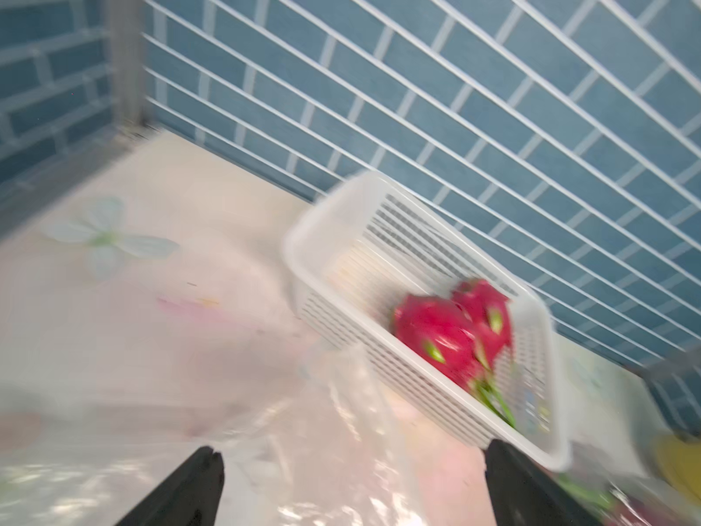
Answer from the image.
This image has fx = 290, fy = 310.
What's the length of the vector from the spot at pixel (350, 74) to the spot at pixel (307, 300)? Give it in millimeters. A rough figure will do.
285

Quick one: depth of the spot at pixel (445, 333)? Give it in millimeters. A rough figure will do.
326

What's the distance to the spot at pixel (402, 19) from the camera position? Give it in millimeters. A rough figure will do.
361

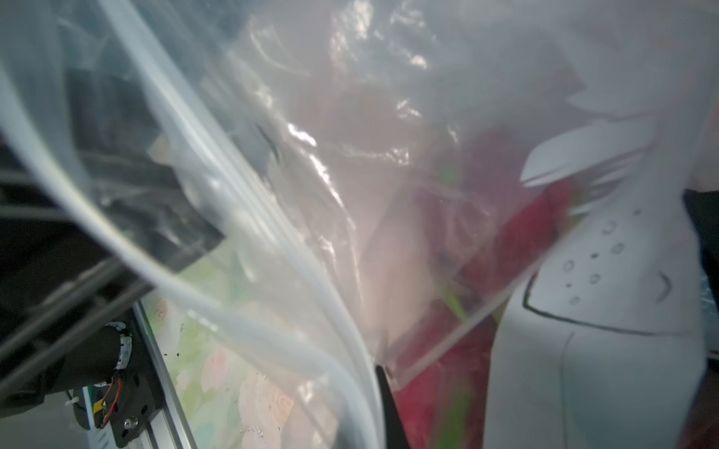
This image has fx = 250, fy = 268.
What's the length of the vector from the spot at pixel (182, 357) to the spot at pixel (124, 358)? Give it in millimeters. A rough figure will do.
80

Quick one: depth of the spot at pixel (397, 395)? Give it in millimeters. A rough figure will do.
200

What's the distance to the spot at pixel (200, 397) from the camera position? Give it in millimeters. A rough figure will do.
274

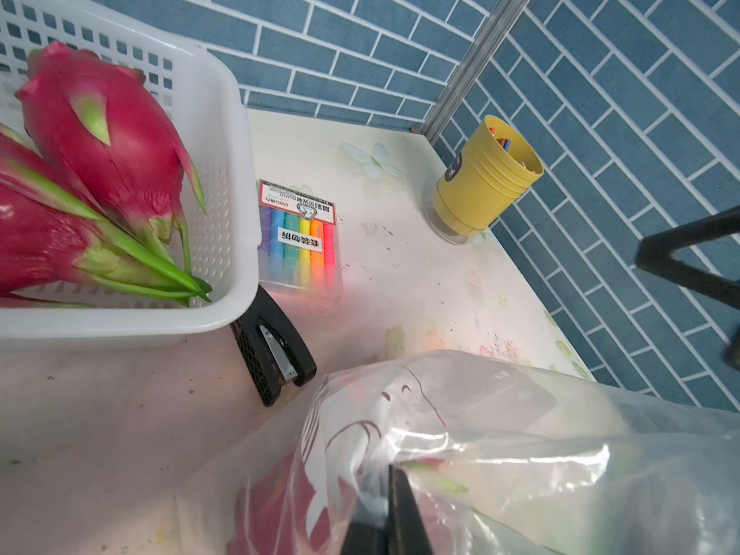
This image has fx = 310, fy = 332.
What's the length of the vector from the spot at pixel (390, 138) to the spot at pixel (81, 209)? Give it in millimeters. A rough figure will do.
512

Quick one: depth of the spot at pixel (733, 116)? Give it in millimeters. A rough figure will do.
391

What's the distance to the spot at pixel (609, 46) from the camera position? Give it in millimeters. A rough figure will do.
476

